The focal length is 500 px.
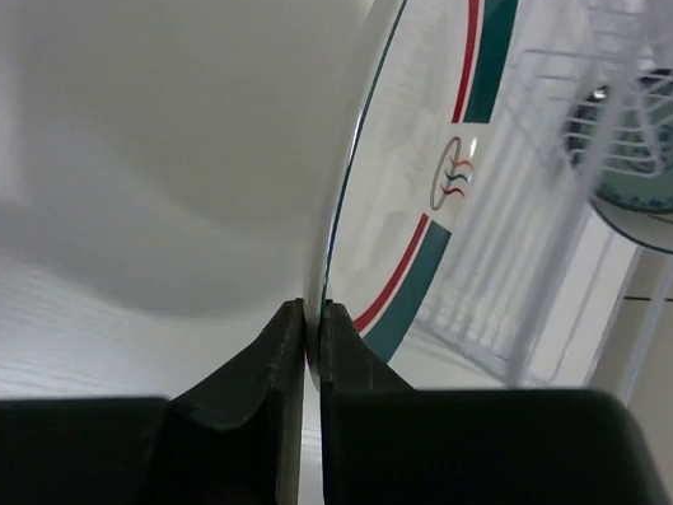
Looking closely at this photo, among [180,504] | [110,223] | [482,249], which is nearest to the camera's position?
[180,504]

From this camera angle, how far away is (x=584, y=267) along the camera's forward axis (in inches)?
26.79

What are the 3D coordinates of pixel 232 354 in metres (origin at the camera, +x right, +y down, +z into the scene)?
(-0.058, 0.056, 0.277)

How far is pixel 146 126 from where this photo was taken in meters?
0.21

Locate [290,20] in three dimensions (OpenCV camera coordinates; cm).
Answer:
(-2.3, -11.8, 25.1)

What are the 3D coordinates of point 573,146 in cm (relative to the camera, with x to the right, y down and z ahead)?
(25.6, -11.4, 53.4)

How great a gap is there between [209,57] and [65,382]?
6.17 inches

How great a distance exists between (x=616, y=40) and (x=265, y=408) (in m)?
0.66

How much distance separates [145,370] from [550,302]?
1.704ft

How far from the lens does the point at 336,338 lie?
106 mm

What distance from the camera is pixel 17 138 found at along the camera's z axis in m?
0.18

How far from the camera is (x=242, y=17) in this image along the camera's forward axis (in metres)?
0.23

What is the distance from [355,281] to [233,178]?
105 millimetres

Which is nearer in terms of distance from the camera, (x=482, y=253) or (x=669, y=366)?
(x=482, y=253)

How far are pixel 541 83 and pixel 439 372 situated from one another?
0.938ft

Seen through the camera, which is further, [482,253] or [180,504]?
[482,253]

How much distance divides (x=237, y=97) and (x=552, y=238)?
17.88 inches

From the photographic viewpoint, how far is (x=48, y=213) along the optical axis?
7.62 inches

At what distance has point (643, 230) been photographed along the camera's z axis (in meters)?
0.48

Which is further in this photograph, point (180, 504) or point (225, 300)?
point (225, 300)

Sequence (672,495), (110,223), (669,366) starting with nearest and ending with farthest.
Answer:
1. (110,223)
2. (672,495)
3. (669,366)

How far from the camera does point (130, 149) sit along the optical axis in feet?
0.69

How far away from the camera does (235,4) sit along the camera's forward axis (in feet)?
0.75
